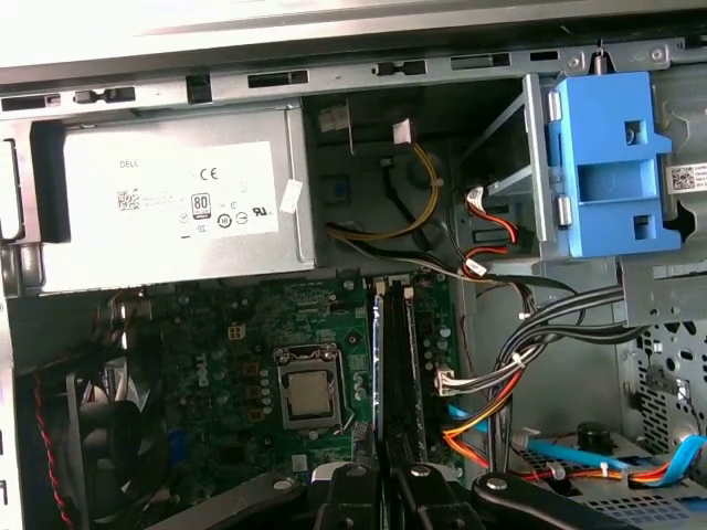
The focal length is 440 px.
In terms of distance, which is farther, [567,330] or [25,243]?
[567,330]

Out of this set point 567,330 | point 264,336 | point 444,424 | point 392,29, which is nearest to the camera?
point 392,29

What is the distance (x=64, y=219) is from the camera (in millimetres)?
204

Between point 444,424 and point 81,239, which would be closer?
point 81,239

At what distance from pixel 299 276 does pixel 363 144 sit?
0.532 ft

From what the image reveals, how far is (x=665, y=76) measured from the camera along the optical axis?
201mm

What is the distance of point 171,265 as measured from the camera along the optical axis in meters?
0.205

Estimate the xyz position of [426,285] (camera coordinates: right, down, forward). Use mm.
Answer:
(59, 11, 347)

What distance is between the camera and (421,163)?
1.169ft

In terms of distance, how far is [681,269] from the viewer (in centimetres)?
20.1

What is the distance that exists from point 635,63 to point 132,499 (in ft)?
1.146

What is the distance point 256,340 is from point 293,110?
7.82 inches

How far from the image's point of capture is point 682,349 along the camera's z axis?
304 millimetres

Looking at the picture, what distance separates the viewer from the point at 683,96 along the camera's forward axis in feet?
0.662

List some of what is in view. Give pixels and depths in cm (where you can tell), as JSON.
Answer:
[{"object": "processor socket", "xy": [307, 395], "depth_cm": 34.2}, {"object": "ram", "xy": [376, 353]}]

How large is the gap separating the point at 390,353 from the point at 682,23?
0.845ft

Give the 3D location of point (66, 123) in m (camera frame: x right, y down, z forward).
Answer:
(-0.132, -0.069, 0.201)

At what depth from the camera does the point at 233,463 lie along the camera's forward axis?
34.7 centimetres
